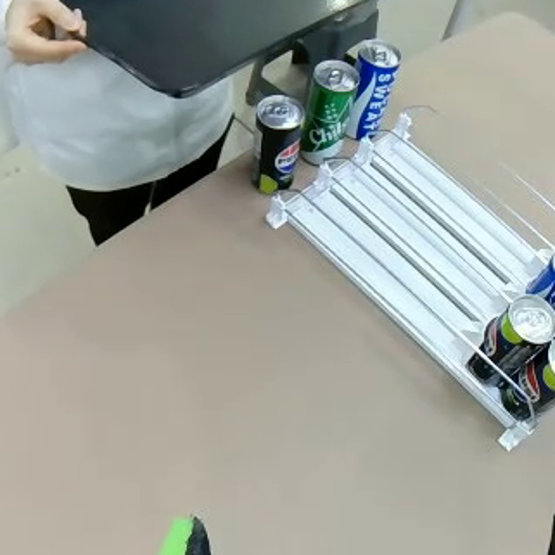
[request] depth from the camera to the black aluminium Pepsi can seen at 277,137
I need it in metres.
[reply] It's about 0.638 m away.
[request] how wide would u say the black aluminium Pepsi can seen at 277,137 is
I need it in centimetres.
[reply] Close to 5.0 cm.
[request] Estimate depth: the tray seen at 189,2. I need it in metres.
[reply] Estimated at 0.546 m.
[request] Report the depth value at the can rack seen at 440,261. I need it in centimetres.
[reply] Somewhere near 73.1 cm.
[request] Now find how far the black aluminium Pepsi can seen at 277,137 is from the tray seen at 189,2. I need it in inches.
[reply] Around 6.9 in.
